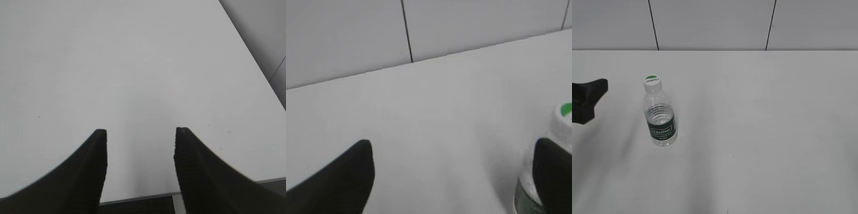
can u tell if the bottle at pixel (525, 192) is left or right of gripper Answer: right
